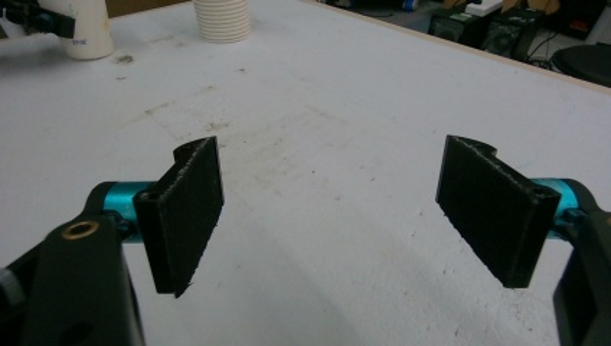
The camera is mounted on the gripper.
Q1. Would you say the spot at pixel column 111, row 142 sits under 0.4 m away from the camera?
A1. Yep

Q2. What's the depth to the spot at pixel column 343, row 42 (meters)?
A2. 0.429 m from the camera.

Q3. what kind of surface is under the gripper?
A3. a white tabletop with brownish smudges

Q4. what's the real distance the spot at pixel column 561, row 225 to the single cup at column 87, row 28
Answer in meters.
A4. My estimate is 0.474 m.

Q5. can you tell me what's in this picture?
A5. two black gripper fingers with teal parts reach over a smudged white tabletop, with a pale cup and what looks like a stack of cups near the far edge and some dark equipment in the background.

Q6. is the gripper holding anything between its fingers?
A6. no, there's nothing between the two fingers.

